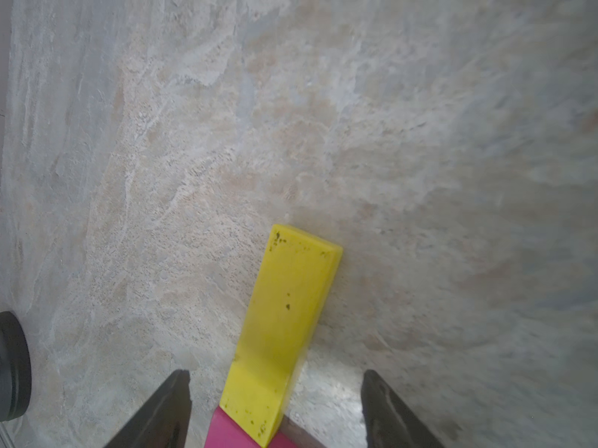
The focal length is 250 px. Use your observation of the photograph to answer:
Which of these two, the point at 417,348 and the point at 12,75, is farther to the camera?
the point at 12,75

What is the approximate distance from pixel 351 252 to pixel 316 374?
5.5 centimetres

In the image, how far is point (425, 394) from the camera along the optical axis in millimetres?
97

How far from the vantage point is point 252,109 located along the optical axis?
13.0 cm

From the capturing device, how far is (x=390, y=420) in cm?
7.1

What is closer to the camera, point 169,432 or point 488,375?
point 169,432

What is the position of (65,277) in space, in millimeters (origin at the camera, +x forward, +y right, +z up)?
(208, -216, -46)

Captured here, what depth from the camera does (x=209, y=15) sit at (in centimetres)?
14.3

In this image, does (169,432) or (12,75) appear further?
(12,75)

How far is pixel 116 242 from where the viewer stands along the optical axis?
17.7cm

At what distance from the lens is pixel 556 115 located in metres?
0.087

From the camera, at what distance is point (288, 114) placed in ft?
0.400

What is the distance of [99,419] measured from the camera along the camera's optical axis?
18.5 centimetres

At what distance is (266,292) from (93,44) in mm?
240

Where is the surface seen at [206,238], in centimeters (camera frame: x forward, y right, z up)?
(14.1, -5.5, -0.8)

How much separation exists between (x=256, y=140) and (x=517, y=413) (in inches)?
5.55

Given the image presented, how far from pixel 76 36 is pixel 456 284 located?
1.051 feet

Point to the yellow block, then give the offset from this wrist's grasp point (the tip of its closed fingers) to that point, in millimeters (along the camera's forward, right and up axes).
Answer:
(285,310), offset (13, 4, 21)
